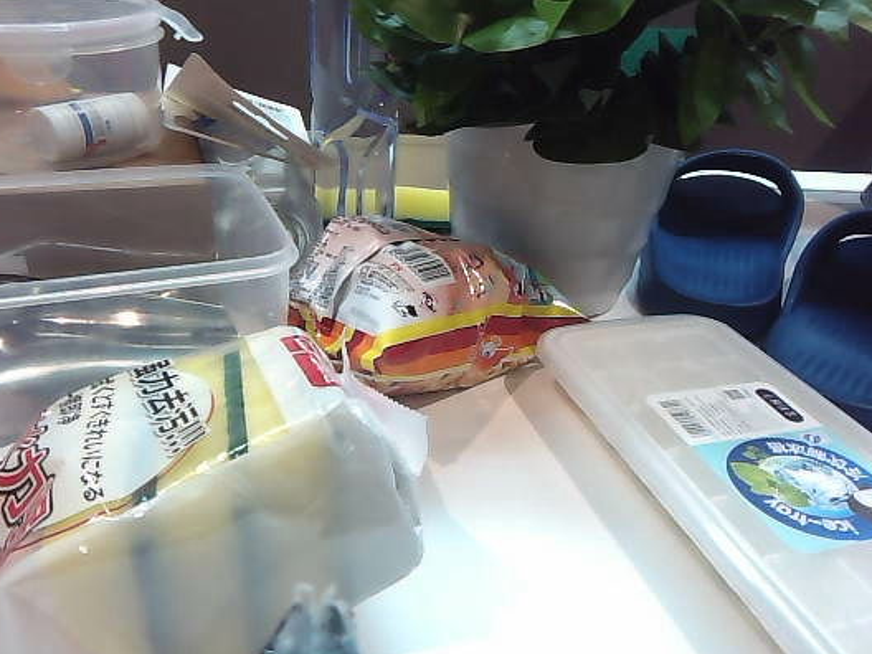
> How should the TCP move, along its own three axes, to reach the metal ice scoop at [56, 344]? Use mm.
left by 126 mm, down by 85 mm and forward by 193 mm
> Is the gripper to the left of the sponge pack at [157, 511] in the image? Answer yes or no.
no
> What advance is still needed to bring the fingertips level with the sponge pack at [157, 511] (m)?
approx. 0.092 m
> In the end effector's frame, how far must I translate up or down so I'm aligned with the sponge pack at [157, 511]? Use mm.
down by 75 mm
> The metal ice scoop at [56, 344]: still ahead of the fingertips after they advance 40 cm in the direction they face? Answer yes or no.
no
